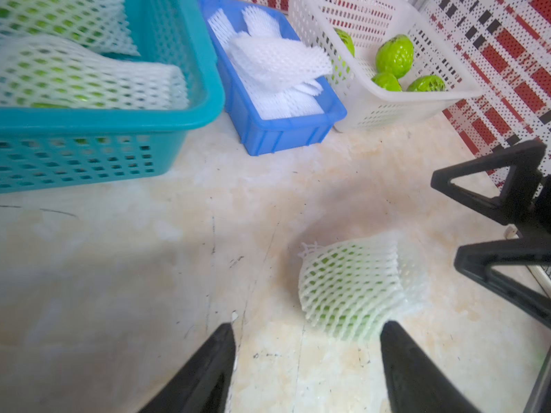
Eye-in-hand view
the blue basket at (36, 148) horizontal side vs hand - left
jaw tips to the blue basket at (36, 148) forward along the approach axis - 7.1 cm
